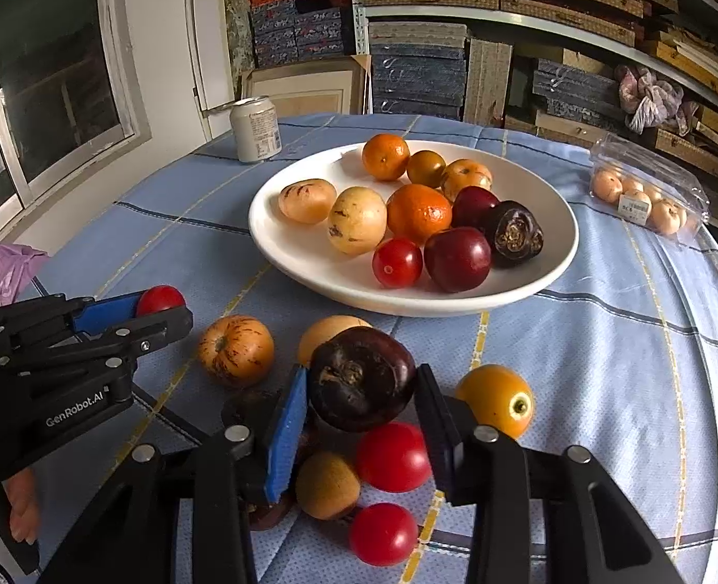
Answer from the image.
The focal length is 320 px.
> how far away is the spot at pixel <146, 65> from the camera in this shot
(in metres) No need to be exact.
0.84 m.
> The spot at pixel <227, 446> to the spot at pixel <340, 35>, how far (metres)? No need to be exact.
1.53 m.
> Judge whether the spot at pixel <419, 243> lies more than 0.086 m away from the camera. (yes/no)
Yes.
